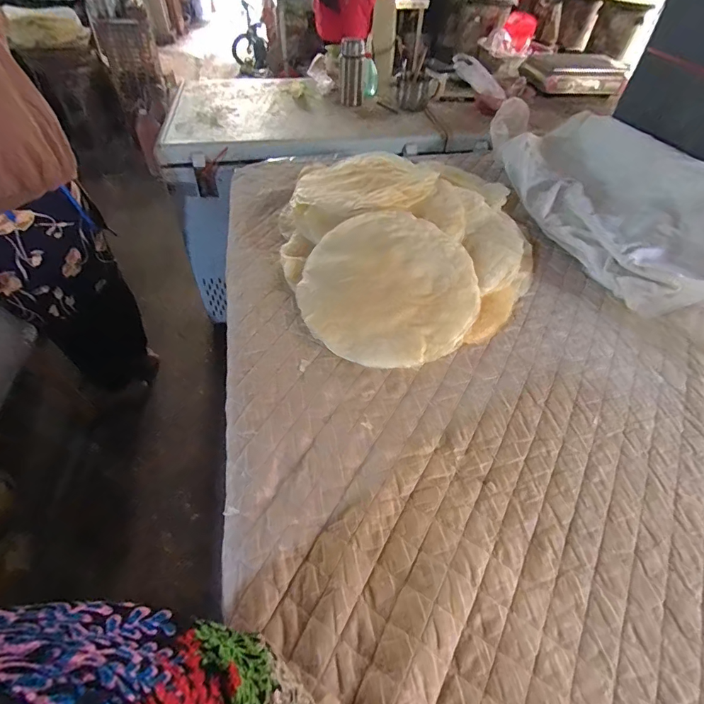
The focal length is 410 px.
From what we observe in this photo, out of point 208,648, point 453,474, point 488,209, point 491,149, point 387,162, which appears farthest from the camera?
point 491,149

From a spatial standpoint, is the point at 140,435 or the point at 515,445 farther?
the point at 140,435

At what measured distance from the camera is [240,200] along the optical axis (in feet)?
3.60

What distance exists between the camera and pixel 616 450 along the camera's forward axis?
0.66 meters

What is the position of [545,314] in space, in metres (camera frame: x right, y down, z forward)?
(0.408, -0.078, 0.855)

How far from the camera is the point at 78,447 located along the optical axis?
1.37 meters

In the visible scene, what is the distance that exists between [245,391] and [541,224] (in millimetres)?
811

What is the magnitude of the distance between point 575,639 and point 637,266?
0.69 metres

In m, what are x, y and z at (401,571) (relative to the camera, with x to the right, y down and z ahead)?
(0.065, 0.289, 0.535)

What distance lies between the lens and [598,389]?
2.411 feet

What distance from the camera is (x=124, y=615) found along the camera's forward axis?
0.24 meters

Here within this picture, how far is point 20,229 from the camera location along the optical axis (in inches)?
38.31

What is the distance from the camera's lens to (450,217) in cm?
90.8

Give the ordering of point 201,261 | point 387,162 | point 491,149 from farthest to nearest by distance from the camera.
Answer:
point 201,261, point 491,149, point 387,162

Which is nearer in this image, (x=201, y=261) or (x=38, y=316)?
(x=38, y=316)

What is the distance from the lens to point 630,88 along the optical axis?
1.05 metres

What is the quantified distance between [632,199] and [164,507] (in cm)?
161.4

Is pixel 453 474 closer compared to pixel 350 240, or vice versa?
pixel 453 474

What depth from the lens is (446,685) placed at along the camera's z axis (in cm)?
46.0

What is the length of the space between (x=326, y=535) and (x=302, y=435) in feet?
0.52

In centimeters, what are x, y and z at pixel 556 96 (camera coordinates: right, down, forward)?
(77.9, -97.3, 154.8)

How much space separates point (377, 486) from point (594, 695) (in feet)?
1.10

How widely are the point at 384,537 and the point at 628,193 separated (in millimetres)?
1071
